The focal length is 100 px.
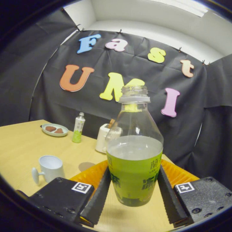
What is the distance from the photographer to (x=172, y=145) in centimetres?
85.4

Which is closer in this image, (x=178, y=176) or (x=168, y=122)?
(x=178, y=176)

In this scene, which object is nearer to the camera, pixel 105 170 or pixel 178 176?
pixel 178 176

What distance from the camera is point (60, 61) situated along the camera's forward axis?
869mm

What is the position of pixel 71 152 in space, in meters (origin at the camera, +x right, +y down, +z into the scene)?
(-0.237, 0.211, 0.469)

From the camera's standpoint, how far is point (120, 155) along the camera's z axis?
8.4cm

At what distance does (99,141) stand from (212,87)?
1236 millimetres

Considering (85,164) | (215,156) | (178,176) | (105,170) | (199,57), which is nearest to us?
(178,176)

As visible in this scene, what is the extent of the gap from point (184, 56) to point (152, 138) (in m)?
1.447

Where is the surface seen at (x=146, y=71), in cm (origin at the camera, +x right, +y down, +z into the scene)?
(28.4, -51.2, 90.8)

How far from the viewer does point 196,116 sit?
0.808 metres

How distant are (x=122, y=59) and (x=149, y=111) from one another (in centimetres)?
66.0

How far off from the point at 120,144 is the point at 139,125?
0.025m

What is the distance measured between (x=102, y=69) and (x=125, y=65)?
0.236 metres

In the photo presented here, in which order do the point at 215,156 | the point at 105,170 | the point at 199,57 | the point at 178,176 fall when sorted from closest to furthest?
the point at 178,176, the point at 105,170, the point at 215,156, the point at 199,57

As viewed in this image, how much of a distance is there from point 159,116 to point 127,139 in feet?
2.853

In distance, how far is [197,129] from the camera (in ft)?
2.624

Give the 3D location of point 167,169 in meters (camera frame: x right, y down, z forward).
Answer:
(0.055, 0.070, 0.091)

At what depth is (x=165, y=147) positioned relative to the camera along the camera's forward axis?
863 mm

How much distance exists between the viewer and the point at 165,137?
2.846ft

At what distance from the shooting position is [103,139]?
567 mm

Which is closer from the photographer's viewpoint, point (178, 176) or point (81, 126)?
point (178, 176)

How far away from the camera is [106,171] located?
0.337ft
